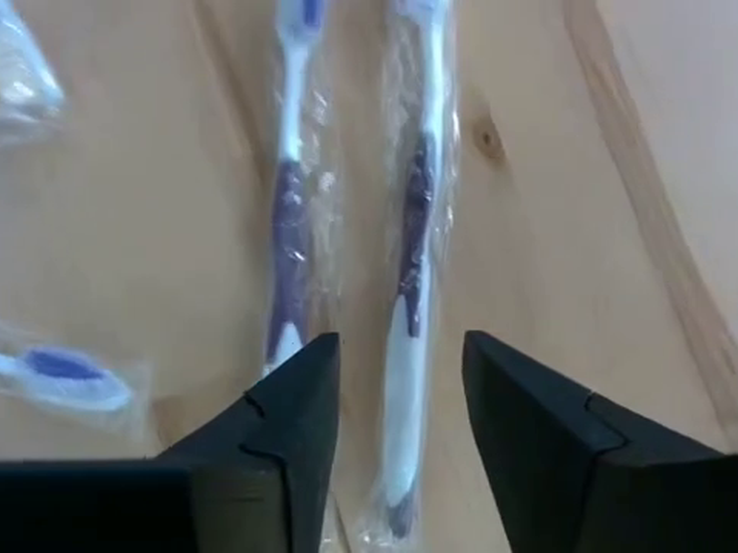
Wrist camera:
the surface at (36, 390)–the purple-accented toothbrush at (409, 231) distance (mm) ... 121
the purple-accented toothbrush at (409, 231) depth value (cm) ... 15
